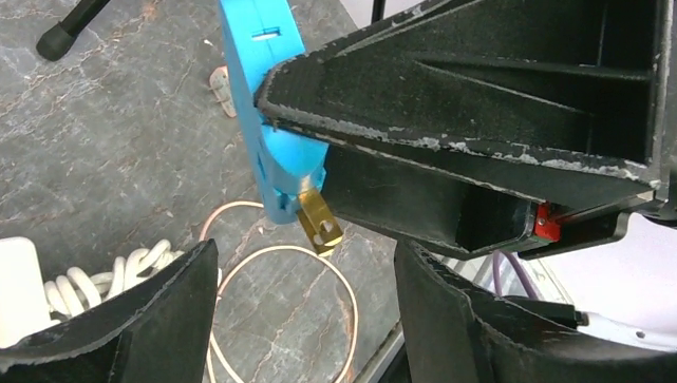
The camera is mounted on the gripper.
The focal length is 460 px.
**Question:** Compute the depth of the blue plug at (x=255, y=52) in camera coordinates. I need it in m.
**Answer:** 0.111 m.

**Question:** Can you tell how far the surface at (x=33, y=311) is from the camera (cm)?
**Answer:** 23.7 cm.

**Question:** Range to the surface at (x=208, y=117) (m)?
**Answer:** 0.394 m.

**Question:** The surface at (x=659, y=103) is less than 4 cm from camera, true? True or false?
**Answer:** False.

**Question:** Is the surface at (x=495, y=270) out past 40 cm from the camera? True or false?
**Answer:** True.

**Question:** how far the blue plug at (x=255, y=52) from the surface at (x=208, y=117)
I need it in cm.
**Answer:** 29.9 cm.

